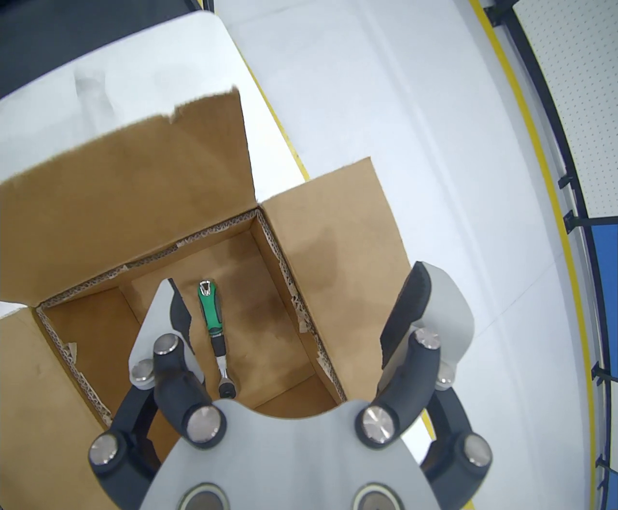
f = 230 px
Distance of pixel (355,143) from the lens? In cm, please.

In camera coordinates, pixel (355,143) has a depth of 109.3 cm.

Guess how far the ratchet wrench at (215,329) is from the lens. In cm, please.

The photo places the ratchet wrench at (215,329) at a depth of 35.2 cm.

Between pixel (187,143) and pixel (528,300), what's closest to the camera?

The nearer to the camera, of pixel (187,143) and pixel (528,300), is pixel (187,143).

how far away is pixel (384,76) from the ratchet wrench at (215,329)
In cm, please.

The ratchet wrench at (215,329) and pixel (384,76) are 140.9 cm apart.

When you look at this picture and think about how far things are from the camera, which would you say is nearer, pixel (384,76) or pixel (159,187)?

In this photo, of pixel (384,76) and pixel (159,187), the one closer to the camera is pixel (159,187).

Is pixel (537,100) located more distant from the camera compared to pixel (333,106)?

yes

